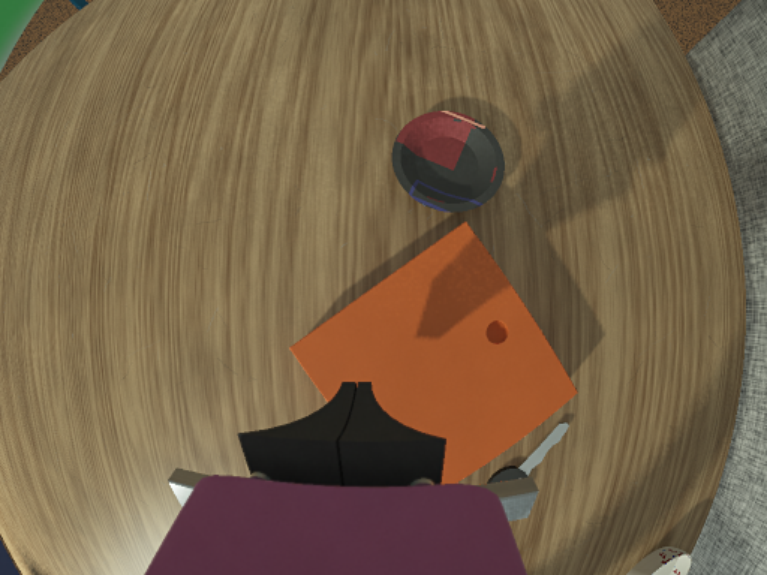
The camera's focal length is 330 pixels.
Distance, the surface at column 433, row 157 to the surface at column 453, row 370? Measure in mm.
97
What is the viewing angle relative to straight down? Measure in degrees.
4
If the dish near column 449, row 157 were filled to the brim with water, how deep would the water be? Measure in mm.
7
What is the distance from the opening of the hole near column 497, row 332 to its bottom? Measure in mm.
4
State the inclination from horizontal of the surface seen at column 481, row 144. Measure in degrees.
40
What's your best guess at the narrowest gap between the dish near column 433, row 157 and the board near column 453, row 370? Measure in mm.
6
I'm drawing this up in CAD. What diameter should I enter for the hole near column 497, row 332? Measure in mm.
10
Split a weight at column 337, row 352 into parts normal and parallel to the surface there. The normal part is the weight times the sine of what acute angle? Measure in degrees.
90
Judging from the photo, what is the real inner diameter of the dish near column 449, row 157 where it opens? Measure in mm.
45
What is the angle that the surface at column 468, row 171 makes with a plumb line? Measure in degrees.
89
